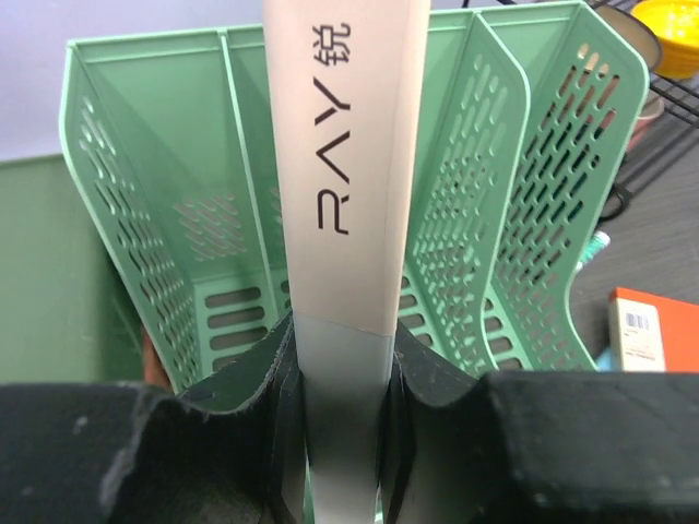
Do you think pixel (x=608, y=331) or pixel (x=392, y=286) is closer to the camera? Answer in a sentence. Pretty sure it's pixel (x=392, y=286).
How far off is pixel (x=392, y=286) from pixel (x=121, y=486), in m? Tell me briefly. Roughly 0.06 m in a straight line.
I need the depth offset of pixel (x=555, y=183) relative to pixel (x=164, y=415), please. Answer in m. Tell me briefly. Just about 0.31 m.
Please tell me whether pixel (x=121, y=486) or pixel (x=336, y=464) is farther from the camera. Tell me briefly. Probably pixel (x=336, y=464).
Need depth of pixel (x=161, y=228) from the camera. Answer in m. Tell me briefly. Depth: 0.35 m.
